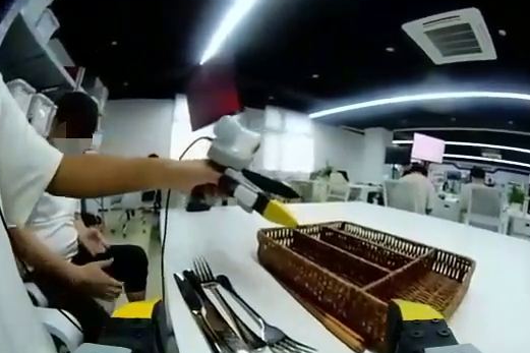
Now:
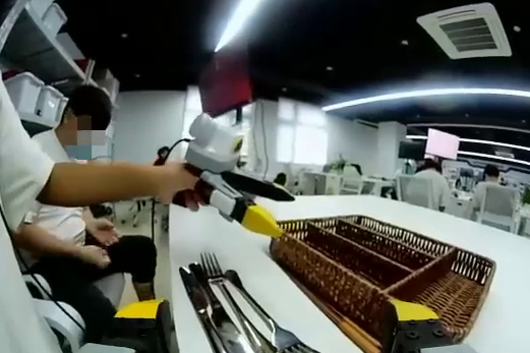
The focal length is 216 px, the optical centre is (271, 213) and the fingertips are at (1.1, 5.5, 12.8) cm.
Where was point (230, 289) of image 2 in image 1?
[222, 292]
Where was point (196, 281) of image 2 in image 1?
[190, 286]
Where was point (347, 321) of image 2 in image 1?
[329, 318]
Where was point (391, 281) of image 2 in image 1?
[369, 281]
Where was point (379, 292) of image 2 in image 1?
[357, 290]
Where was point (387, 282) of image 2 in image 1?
[366, 282]
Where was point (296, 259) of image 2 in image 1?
[282, 264]
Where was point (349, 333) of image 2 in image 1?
[331, 327]
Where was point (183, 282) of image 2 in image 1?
[178, 287]
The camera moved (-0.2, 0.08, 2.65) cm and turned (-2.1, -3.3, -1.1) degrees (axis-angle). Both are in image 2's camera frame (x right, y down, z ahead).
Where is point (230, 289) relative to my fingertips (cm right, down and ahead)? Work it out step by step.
In image 1: (222, 292)
Lens distortion: small
Without the rotation = (222, 292) rotated by (2.1, 3.3, 1.1) degrees = (234, 281)
Parallax in y = 281 - 289 = -8 px, too small to triangulate
Depth ~ 27.3 cm
Right of the camera ~ -5.5 cm
Down from the camera ~ 10.3 cm
From the fingertips = (right, down, depth) - fingertips = (-5.5, 10.3, 27.3) - (1.1, 5.5, 12.8) = (-6.6, 4.8, 14.5) cm
Between the fingers? no
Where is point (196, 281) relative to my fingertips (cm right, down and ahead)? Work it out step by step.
In image 1: (190, 286)
Lens distortion: small
Without the rotation = (190, 286) rotated by (2.1, 3.3, 1.1) degrees = (203, 275)
Parallax in x = 203 - 196 = 7 px, too small to triangulate
Depth ~ 27.9 cm
Right of the camera ~ -10.4 cm
Down from the camera ~ 9.6 cm
From the fingertips = (right, down, depth) - fingertips = (-10.4, 9.6, 27.9) - (1.1, 5.5, 12.8) = (-11.5, 4.1, 15.1) cm
Between the fingers? no
